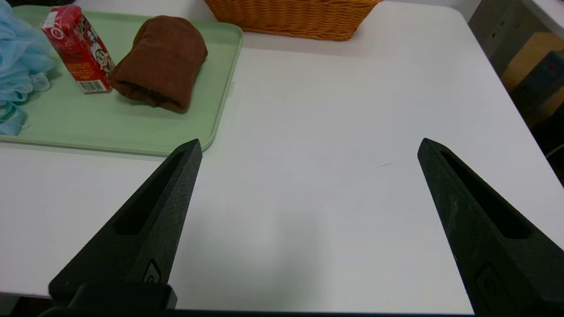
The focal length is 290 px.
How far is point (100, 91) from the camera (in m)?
0.359
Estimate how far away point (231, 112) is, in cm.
35.9
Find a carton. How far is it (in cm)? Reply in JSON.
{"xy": [78, 49], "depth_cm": 31.2}
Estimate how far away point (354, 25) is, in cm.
43.6
